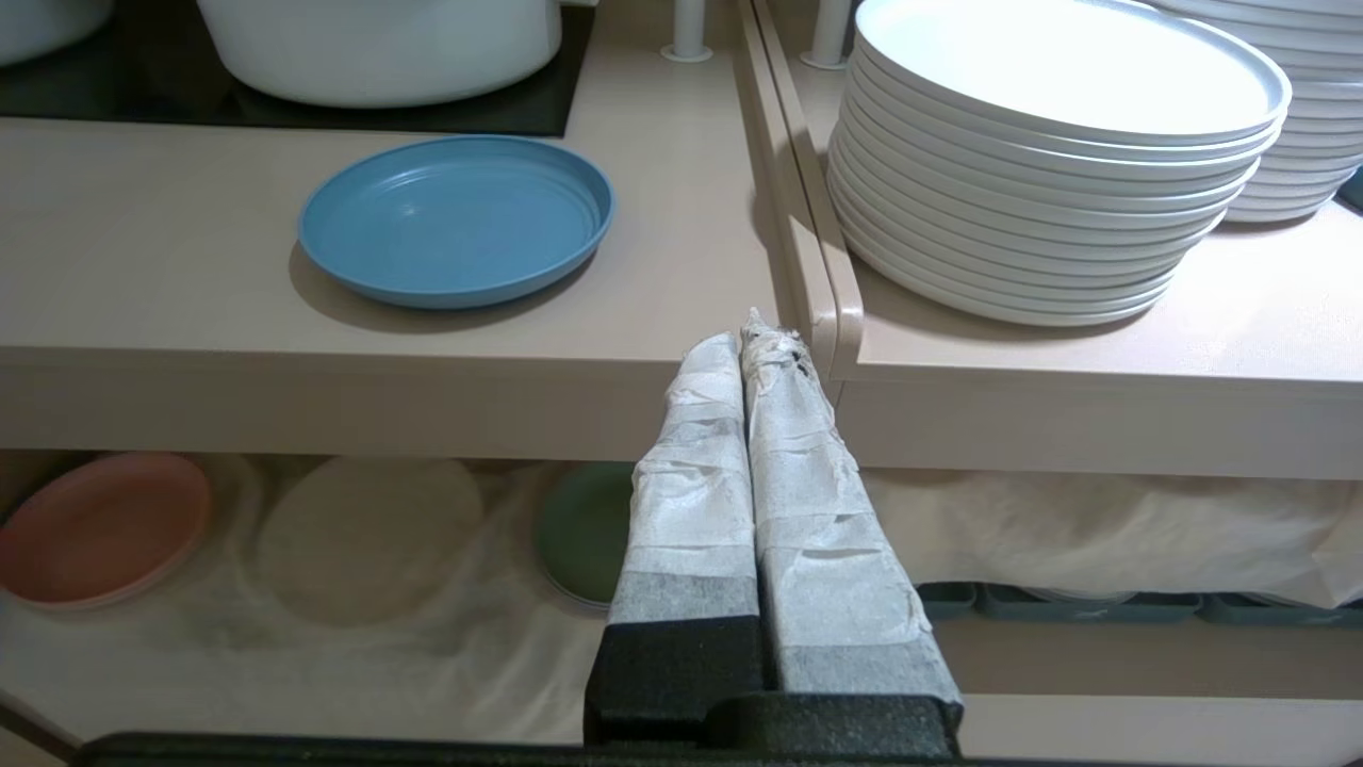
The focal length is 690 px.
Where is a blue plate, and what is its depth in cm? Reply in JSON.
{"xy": [461, 219], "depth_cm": 46.7}
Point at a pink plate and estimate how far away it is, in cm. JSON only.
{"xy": [107, 531], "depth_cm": 75.9}
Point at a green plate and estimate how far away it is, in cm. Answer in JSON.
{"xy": [584, 515], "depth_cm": 78.8}
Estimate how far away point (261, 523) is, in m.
0.778
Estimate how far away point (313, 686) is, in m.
0.723
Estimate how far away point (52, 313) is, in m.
0.377
